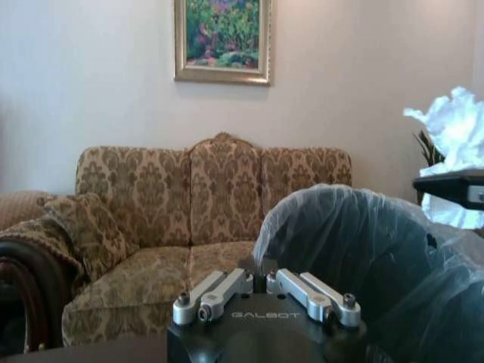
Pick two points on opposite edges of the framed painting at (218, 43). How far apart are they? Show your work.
Actual span: about 80.3 cm
Opposite edges: (175, 43), (272, 43)
Apparent span = 272 - 175 = 97 px
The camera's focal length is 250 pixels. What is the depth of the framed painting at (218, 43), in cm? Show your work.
Depth = focal length * actual span / apparent span = 250 * 80.3 / 97 = 207.0 cm
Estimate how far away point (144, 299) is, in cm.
110.8
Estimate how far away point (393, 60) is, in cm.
234.5
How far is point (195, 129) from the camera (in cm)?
203.3
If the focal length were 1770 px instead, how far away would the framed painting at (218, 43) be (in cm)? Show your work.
Depth = focal length * actual span / apparent span = 1770 * 80.3 / 97 = 1465.3 cm
